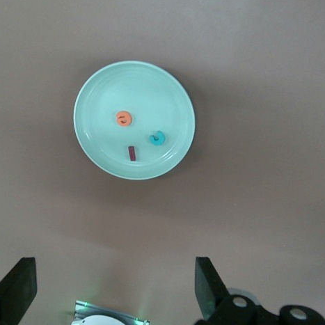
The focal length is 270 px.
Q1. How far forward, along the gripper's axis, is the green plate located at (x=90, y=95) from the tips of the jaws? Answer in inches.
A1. Close to 11.4 inches.

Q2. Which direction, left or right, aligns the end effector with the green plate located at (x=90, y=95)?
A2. Left.

